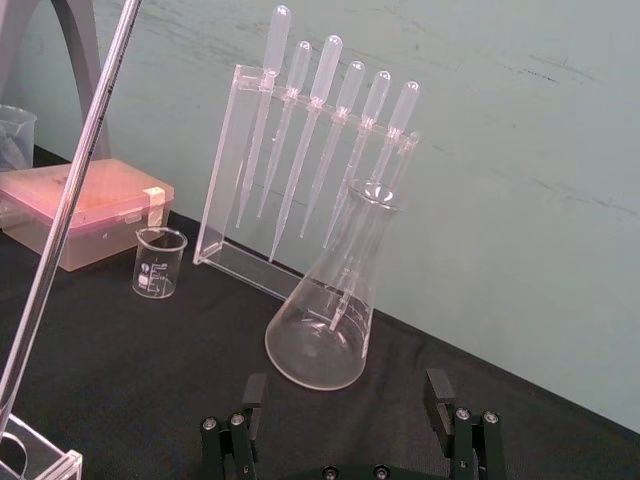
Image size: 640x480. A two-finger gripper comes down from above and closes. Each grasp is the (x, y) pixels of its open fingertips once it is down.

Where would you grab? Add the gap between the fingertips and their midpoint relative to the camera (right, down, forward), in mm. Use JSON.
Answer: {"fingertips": [[118, 262], [194, 271]], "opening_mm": 60, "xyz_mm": [-142, 18, 334]}

